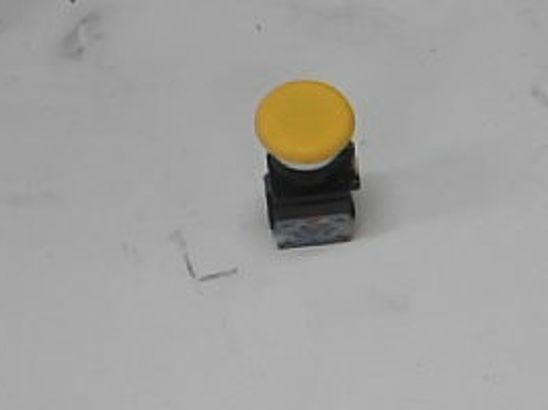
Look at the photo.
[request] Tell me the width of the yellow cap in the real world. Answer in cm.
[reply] 3.7 centimeters.
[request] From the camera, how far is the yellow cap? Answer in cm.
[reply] 38.2 centimeters.
